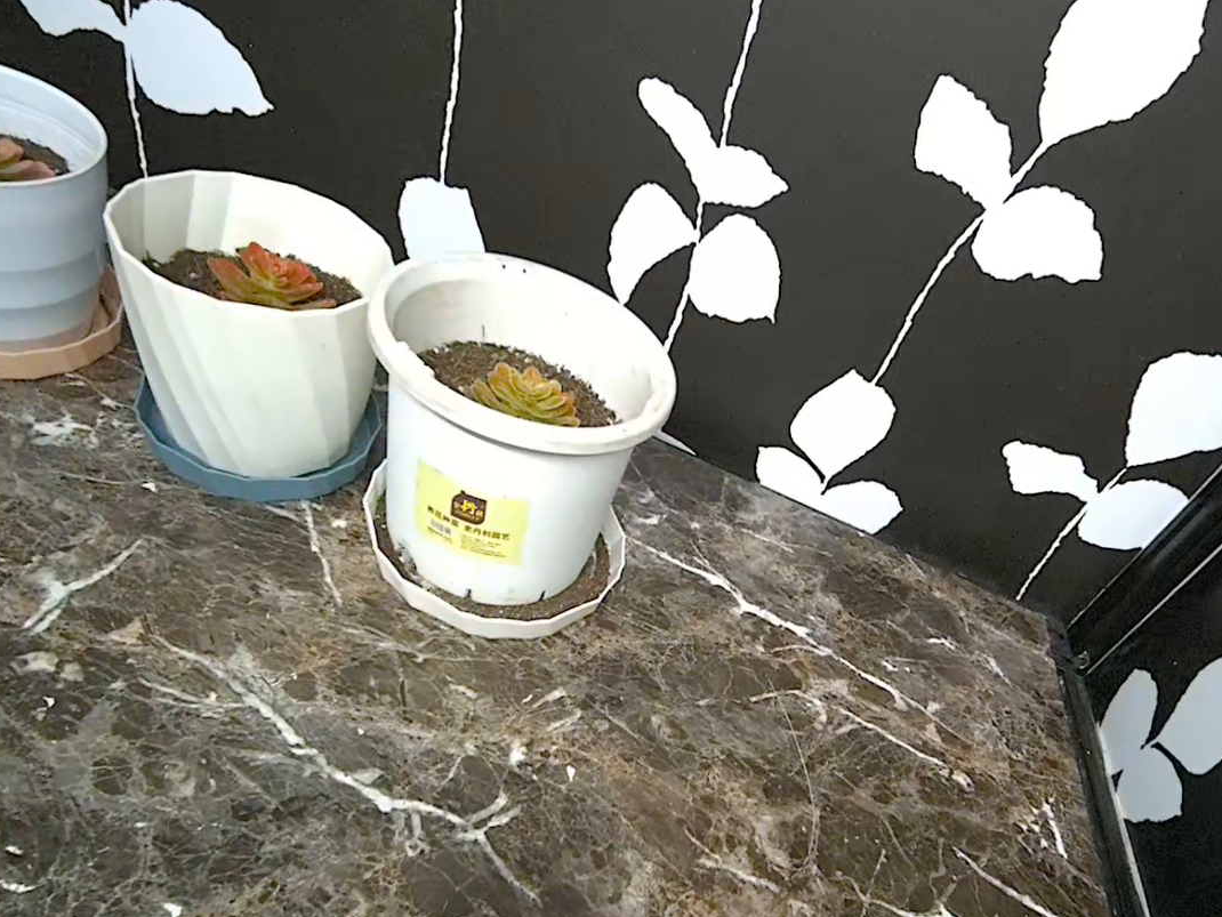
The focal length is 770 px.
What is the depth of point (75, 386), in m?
0.47
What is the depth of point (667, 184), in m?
0.58
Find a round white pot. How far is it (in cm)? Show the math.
Location: (501, 487)
Endpoints: (389, 439), (668, 413)
Apparent size = √((668 − 389)² + (439 − 413)²) = 280 px
Physical size ≈ 15.1 cm
Distance = focal length × physical size / apparent size = 770 × 15.1 / 280 = 41.5 cm
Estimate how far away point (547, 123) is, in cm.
56.6
